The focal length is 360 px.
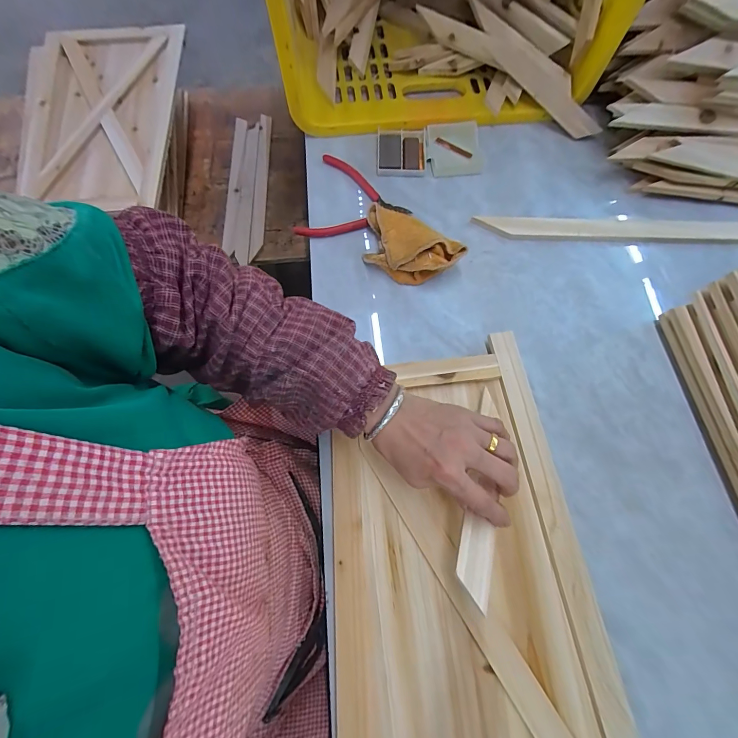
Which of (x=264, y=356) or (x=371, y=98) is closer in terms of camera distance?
(x=264, y=356)

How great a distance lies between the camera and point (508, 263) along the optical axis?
456 millimetres

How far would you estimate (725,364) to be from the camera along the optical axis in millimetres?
374

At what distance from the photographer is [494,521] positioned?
11.63 inches

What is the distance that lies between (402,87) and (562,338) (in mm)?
437

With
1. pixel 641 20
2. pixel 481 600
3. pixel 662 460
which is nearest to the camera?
pixel 481 600

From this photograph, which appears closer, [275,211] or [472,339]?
[472,339]

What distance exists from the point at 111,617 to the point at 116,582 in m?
0.014

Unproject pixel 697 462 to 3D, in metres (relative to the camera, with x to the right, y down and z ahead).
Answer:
(0.350, 0.099, 0.379)

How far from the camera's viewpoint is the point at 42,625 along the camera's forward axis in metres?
0.135

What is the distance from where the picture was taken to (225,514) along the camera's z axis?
20.5cm

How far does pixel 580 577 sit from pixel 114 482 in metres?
0.376

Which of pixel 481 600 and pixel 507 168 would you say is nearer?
pixel 481 600

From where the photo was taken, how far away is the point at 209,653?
0.177 metres

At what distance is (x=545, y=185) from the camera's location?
0.502 metres

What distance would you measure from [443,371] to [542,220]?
0.865 feet

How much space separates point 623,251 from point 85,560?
60.0 cm

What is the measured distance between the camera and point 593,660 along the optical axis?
30.5 centimetres

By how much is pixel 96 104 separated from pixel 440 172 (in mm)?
633

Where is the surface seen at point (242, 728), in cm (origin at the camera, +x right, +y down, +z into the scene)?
(-7.3, 20.6, 20.5)

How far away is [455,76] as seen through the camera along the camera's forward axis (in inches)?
20.93

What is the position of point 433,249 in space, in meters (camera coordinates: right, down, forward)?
(0.075, -0.139, 0.413)

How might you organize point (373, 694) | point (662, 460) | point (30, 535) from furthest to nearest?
point (662, 460), point (373, 694), point (30, 535)
